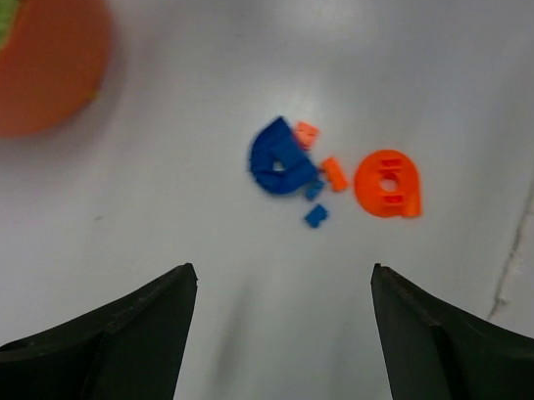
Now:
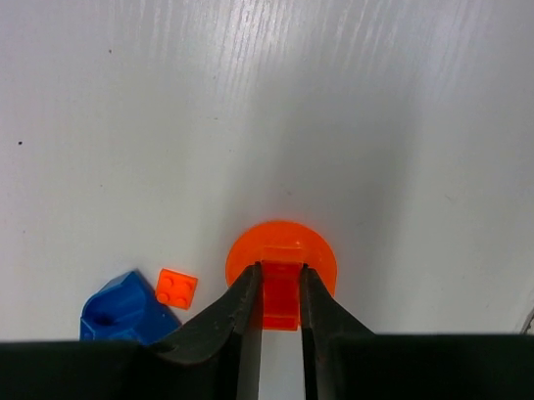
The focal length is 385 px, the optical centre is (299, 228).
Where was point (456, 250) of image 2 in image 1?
[482, 126]
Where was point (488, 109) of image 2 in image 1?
[496, 42]
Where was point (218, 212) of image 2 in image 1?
[340, 86]
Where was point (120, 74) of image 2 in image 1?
[303, 6]
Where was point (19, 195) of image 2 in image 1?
[228, 64]
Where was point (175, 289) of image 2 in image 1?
[305, 133]
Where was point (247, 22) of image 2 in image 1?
out of view
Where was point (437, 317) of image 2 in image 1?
[471, 175]
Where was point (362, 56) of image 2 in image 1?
[429, 9]
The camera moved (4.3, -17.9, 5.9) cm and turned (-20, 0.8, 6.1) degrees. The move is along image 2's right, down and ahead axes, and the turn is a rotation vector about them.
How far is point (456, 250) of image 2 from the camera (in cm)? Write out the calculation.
In image 1: (482, 126)
Lens distortion: small
With the camera's turn undone = (482, 126) rotated by (20, -0.8, -6.1) degrees = (487, -62)
Disparity in y = -62 − 250 = -312 px
Pixels from centre = -62 − 228 = -290 px
Depth = (focal length × move down − pixels from centre × move ahead) / disparity = (385 × (-17.9) − (-290) × 5.9) / (-312) = (-6891.5 − (-1711)) / (-312) = -5180.5 / (-312) = 16.6 cm
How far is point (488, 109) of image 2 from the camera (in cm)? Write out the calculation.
In image 1: (496, 42)
Lens distortion: small
With the camera's turn undone = (496, 42) rotated by (20, -0.8, -6.1) degrees = (512, -194)
Disparity in y = -194 − 109 = -303 px
Pixels from centre = -194 − 228 = -422 px
Depth = (focal length × move down − pixels from centre × move ahead) / disparity = (385 × (-17.9) − (-422) × 5.9) / (-303) = (-6891.5 − (-2489.8)) / (-303) = -4401.7 / (-303) = 14.5 cm
